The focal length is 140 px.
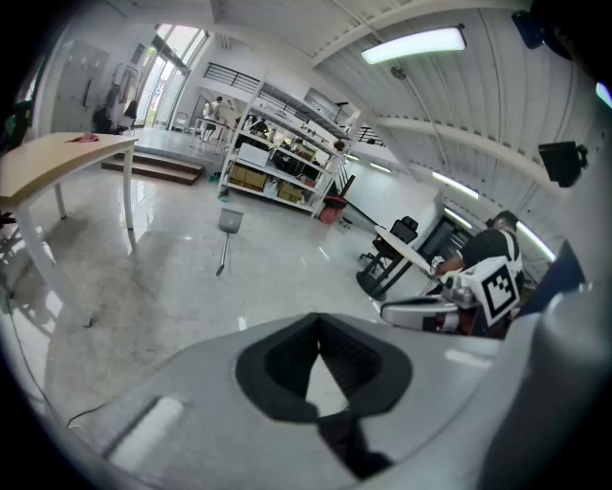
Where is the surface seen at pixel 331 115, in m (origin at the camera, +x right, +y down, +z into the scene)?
(0.691, -4.537, 4.041)

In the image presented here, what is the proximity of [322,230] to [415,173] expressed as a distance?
444.3 centimetres

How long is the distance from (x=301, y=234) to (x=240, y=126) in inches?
72.95

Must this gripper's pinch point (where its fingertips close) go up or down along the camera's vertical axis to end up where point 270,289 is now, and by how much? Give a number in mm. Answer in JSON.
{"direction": "down", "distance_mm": 317}

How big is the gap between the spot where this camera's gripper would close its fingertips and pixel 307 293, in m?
1.25

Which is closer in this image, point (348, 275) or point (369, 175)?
point (348, 275)

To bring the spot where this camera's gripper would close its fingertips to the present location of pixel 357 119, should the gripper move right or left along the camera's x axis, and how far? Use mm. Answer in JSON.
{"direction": "right", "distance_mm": 917}

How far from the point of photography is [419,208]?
4660 millimetres

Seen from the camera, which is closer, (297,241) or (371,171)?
(297,241)

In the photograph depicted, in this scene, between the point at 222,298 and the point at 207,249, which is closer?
the point at 222,298

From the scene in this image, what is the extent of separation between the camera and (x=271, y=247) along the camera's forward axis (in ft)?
5.18

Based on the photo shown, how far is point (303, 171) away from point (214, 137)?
3.61 metres

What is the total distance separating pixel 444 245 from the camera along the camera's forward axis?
5281mm

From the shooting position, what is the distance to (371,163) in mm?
6030

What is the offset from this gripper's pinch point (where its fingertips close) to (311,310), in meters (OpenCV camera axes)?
(-0.011, 0.507, 1.039)

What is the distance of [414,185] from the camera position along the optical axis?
476.4cm

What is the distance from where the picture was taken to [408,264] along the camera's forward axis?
6.251ft

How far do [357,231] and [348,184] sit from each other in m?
2.64

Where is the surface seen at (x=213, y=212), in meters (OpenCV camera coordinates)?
(-1.174, -0.375, 1.515)

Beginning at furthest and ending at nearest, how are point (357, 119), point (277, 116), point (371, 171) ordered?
point (371, 171), point (357, 119), point (277, 116)

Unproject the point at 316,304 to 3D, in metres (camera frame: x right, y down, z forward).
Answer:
(0.048, 0.546, 1.235)

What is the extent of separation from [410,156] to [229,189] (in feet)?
16.19

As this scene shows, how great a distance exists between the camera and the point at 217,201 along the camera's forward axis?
5.742ft

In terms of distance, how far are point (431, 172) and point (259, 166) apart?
4.58 m

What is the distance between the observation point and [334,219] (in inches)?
133.07

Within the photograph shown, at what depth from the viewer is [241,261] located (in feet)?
3.90

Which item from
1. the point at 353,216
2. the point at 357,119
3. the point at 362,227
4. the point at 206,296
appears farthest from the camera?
the point at 362,227
